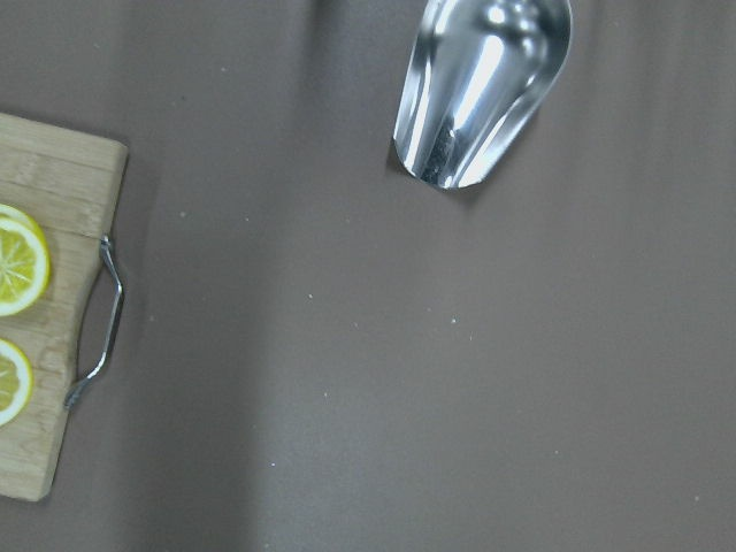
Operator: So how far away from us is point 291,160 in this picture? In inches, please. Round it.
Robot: 15 in.
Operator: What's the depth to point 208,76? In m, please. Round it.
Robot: 0.37 m.
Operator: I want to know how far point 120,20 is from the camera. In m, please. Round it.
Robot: 0.36 m.
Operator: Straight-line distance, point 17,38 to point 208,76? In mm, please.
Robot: 129 mm.
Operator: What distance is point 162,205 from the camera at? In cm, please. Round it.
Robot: 36 cm.
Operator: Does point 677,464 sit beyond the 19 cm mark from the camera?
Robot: Yes.
